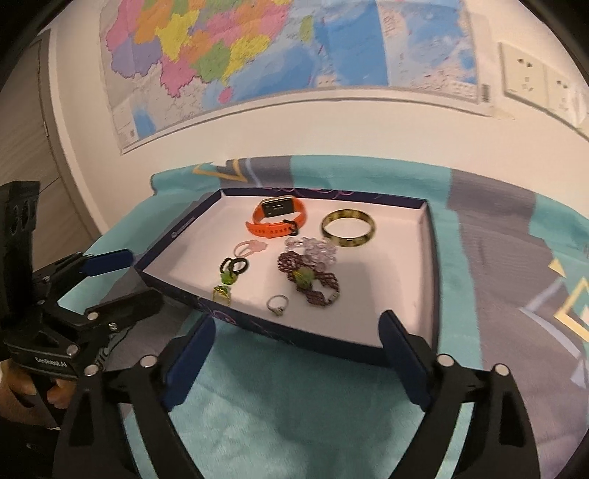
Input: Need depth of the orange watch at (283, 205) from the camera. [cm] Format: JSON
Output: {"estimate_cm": 28.7}
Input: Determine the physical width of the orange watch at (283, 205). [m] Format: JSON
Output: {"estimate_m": 0.069}
